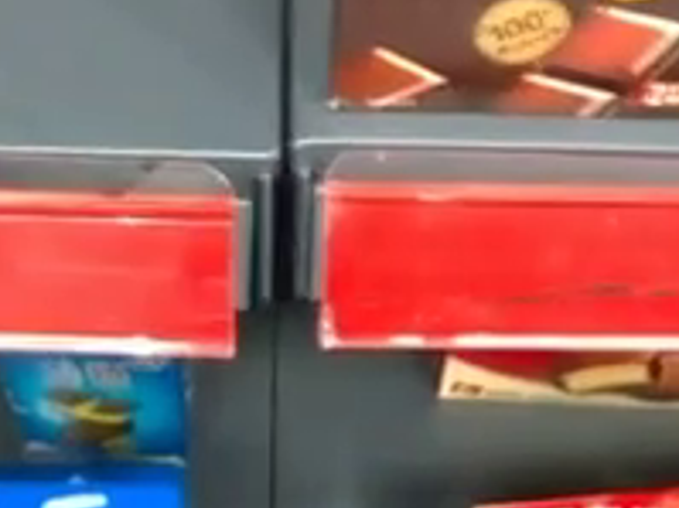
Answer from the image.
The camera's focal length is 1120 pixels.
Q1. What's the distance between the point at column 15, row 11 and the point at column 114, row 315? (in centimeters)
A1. ~8.1 cm

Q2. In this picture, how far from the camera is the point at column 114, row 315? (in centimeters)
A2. ~25.9 cm

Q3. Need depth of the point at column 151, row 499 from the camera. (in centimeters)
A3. ~50.1 cm

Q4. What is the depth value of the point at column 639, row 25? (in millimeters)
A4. ~237 mm

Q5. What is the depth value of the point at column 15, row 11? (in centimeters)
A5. ~27.5 cm

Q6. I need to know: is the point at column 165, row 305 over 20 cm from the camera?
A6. yes

